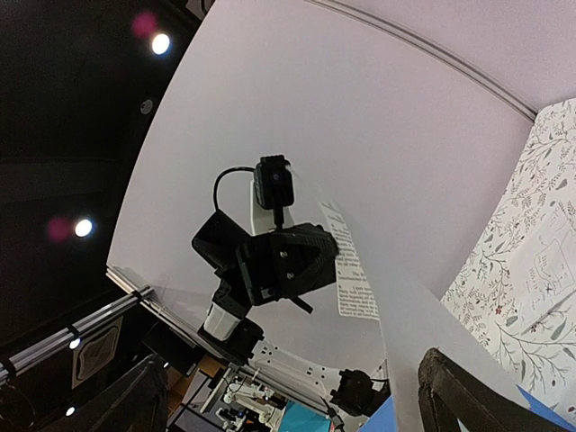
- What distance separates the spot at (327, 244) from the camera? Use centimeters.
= 24.7
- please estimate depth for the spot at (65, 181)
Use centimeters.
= 215.6
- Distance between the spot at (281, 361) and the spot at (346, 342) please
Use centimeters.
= 27.4
